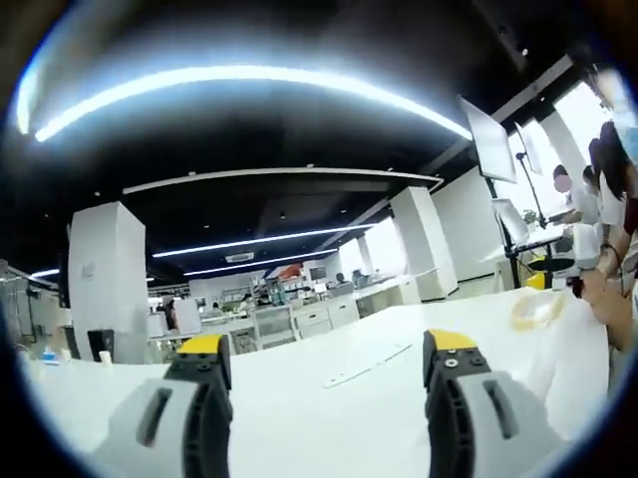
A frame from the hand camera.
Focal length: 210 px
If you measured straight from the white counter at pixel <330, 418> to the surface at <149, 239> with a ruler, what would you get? Around 15.7ft, point to point.
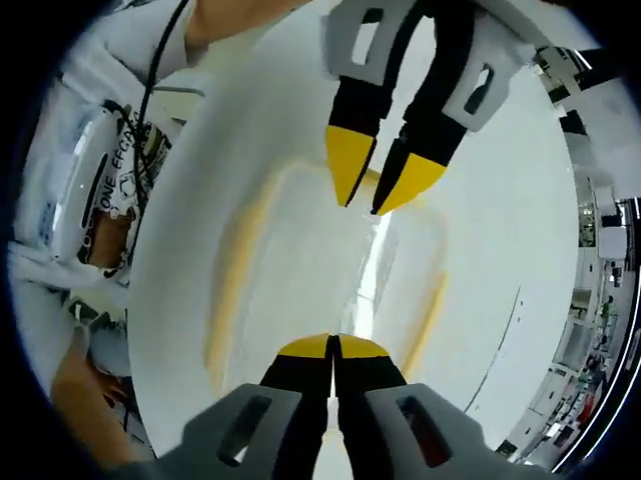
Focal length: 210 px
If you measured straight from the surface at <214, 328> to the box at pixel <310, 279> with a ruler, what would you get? Around 0.4ft, point to point.
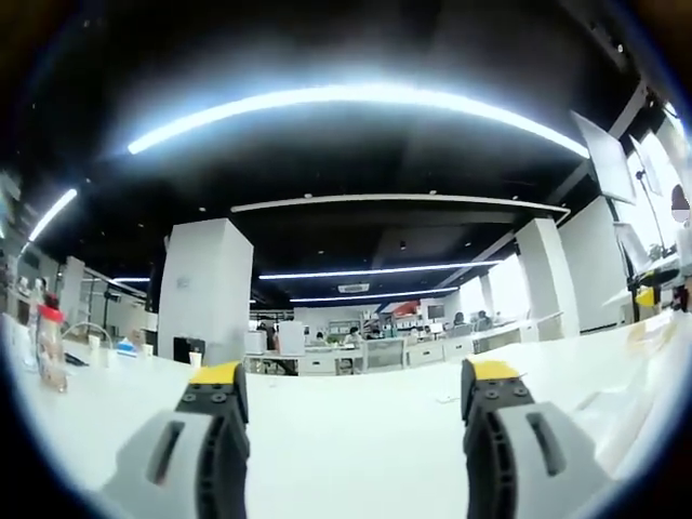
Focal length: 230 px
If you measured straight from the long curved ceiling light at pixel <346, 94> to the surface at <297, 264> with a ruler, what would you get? Around 12.2ft, point to point.
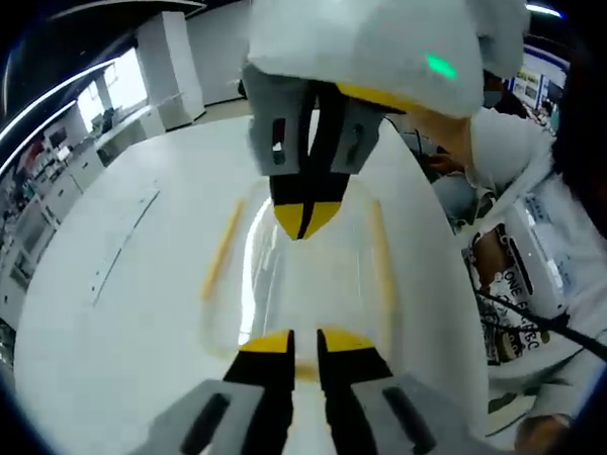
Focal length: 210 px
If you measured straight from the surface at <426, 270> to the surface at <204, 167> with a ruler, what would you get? Around 1.5ft, point to point.
